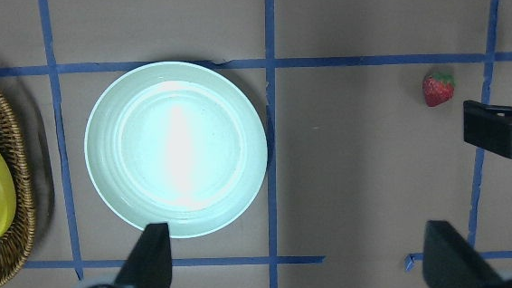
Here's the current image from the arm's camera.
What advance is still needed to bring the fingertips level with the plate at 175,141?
12.2 in.
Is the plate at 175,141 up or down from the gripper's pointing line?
Down.
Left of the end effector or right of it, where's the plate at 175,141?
Left.
